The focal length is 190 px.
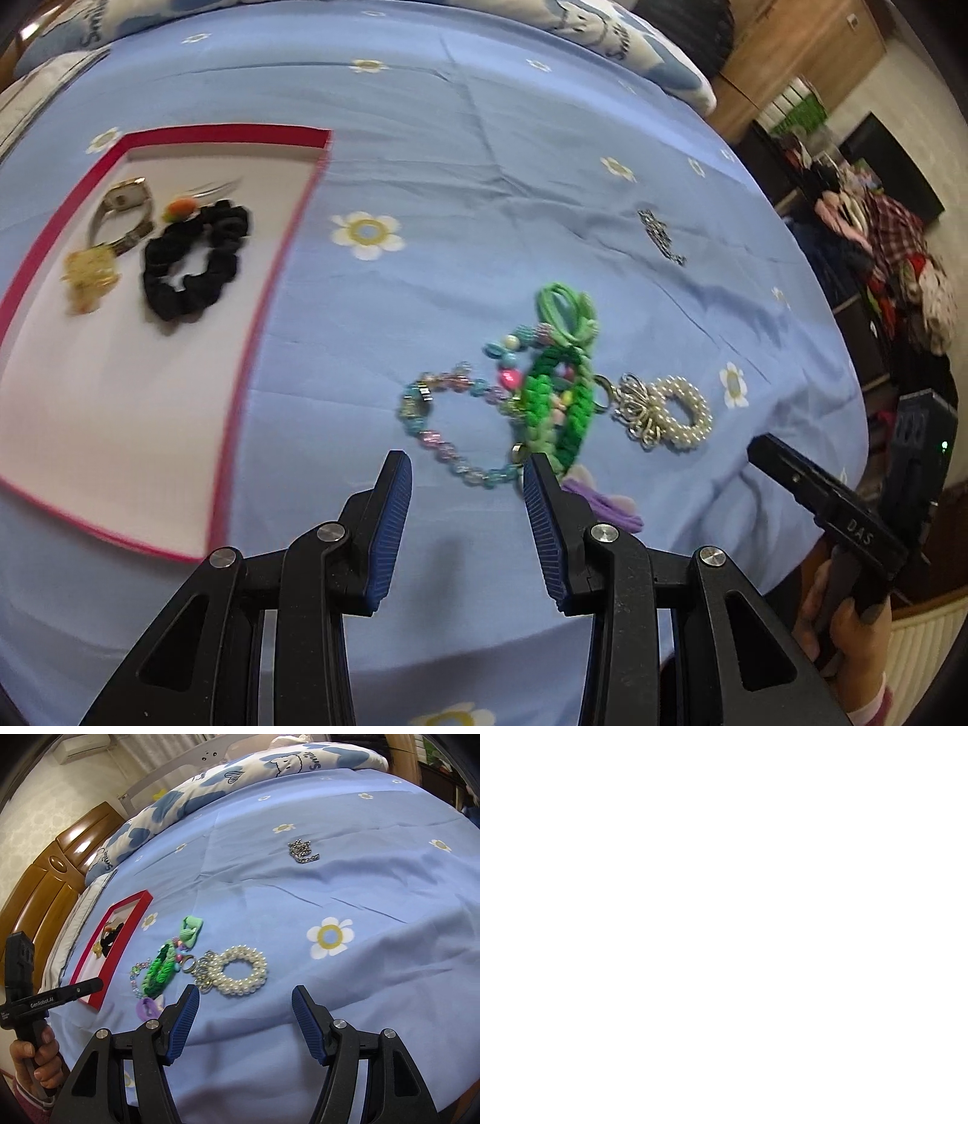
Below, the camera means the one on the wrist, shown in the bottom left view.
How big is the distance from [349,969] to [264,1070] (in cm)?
10.8

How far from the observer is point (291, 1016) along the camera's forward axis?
5.32 inches

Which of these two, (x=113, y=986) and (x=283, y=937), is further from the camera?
(x=113, y=986)

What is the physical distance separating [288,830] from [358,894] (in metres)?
0.23

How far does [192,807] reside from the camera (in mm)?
723

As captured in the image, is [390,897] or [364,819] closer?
[390,897]

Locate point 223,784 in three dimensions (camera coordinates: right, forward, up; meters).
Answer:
(-0.101, 0.639, 0.737)

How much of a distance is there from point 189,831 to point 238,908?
533 millimetres

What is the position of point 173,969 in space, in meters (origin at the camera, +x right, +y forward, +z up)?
(-0.090, 0.223, -0.037)

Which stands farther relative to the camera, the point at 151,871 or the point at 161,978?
the point at 151,871

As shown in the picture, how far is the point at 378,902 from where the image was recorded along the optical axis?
0.522 ft

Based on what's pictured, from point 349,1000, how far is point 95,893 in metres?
1.06

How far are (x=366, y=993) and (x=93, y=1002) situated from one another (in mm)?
394

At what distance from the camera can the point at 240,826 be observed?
0.42 meters

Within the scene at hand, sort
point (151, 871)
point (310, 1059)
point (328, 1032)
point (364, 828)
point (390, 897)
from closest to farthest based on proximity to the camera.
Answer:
point (328, 1032)
point (310, 1059)
point (390, 897)
point (364, 828)
point (151, 871)

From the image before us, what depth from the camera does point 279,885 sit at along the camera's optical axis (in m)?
0.24

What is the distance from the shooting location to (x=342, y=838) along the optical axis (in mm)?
252

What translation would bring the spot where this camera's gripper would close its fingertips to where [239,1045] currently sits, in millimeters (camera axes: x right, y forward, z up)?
(-5, 8, -52)

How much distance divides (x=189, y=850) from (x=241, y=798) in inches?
15.31

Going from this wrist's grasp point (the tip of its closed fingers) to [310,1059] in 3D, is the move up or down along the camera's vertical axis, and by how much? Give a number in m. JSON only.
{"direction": "down", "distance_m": 0.050}

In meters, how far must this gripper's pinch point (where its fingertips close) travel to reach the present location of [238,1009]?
0.04

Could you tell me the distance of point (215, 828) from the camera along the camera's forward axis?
1.577 feet

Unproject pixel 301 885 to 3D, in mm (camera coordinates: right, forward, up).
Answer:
(74, 224, 70)

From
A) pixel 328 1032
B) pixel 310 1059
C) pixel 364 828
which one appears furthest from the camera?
pixel 364 828

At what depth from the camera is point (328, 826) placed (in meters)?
0.29

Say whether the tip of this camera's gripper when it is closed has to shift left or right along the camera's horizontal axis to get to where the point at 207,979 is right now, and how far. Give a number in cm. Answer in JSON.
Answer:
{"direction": "left", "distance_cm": 4.1}

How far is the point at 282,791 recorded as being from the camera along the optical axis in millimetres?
499
